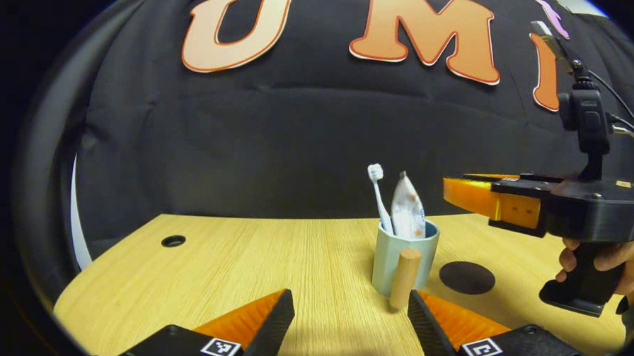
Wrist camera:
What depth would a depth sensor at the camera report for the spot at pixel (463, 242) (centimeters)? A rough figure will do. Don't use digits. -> Thirty-eight centimetres
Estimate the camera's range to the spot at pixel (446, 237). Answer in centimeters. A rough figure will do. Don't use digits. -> Forty-one centimetres
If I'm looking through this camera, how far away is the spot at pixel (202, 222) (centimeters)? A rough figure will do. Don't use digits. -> Fifty-two centimetres
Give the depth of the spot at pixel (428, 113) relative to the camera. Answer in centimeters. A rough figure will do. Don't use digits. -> Forty-four centimetres
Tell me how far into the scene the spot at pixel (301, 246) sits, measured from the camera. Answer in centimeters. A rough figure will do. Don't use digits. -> Forty-two centimetres
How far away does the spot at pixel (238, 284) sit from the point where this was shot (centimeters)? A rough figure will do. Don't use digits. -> Thirty centimetres
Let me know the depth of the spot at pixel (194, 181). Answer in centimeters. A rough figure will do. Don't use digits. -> Fifty-three centimetres
